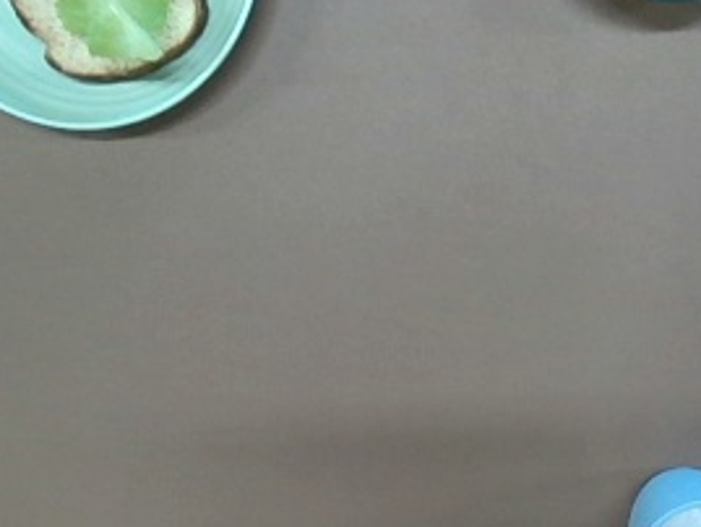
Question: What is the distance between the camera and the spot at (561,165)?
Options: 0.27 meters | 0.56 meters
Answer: 0.56 meters

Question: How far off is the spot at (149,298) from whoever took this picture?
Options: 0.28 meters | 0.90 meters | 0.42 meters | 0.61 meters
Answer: 0.61 meters

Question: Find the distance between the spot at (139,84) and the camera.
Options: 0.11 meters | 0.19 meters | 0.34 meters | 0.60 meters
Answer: 0.60 meters

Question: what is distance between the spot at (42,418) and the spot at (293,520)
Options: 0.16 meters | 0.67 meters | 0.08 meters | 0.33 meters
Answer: 0.16 meters

